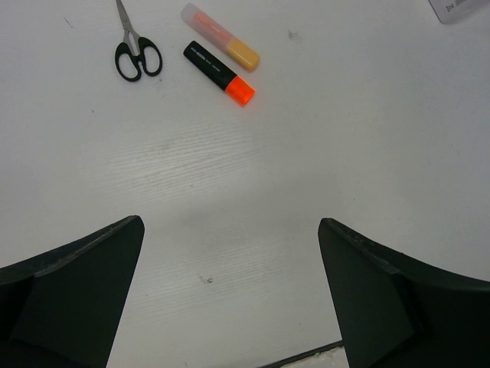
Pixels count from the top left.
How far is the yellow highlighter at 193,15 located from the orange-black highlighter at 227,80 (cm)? 9.6 cm
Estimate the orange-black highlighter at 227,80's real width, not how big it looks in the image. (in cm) 2.5 cm
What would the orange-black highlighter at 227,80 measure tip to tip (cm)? 10.5 cm
